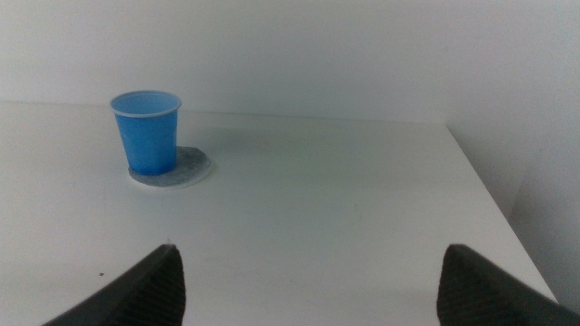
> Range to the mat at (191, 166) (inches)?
19.1
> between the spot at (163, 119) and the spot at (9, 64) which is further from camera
spot at (9, 64)
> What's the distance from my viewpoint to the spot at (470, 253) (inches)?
4.3
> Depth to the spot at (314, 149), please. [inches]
21.7
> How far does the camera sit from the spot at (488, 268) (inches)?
3.9
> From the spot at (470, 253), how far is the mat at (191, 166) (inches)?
16.1
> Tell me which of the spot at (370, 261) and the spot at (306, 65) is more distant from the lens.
spot at (306, 65)
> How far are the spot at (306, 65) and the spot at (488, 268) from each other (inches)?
21.0
